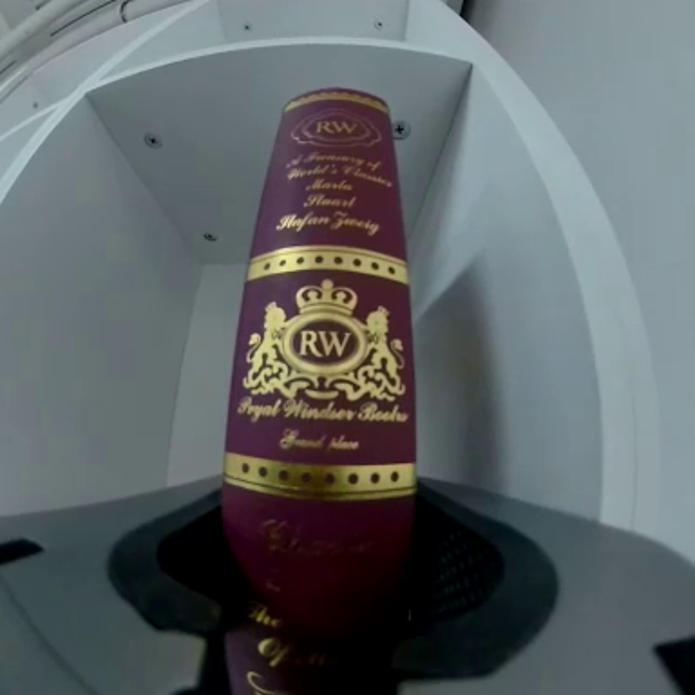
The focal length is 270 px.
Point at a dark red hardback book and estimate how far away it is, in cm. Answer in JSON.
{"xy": [321, 435], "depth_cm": 5.9}
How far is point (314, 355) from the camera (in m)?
0.063
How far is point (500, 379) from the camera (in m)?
0.104
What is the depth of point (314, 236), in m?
0.070
